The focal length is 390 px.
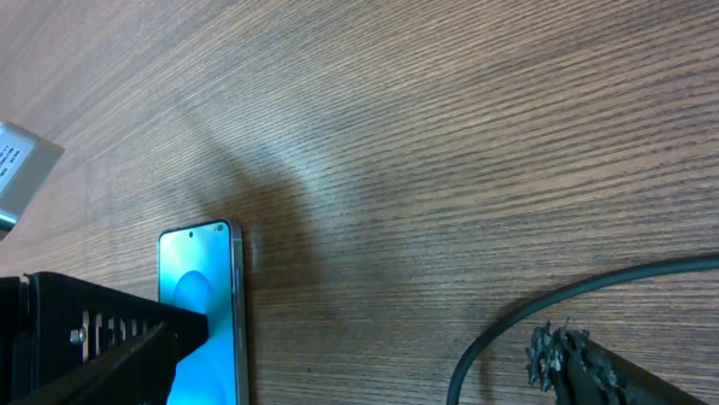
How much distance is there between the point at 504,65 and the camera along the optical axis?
0.469ft

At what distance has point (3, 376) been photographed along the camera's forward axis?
0.435ft

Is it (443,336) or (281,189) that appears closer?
(443,336)

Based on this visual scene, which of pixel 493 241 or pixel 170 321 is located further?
pixel 170 321

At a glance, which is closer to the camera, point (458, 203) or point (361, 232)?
point (458, 203)

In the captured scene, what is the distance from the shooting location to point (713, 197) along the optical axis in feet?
0.35

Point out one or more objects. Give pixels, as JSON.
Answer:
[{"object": "cable", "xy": [495, 333]}]

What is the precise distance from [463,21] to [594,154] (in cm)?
7.3

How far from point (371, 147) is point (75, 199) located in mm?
279

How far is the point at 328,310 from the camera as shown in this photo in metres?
0.17

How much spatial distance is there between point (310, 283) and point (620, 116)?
137 millimetres

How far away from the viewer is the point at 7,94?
429 mm

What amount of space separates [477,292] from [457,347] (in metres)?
0.02

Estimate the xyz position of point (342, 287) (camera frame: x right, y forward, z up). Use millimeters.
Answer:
(-7, 170, -37)

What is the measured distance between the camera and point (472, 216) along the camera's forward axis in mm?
143

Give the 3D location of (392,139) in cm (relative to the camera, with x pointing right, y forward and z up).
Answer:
(1.4, 16.5, 2.7)

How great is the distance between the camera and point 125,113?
11.36 inches

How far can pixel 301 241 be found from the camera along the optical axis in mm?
185
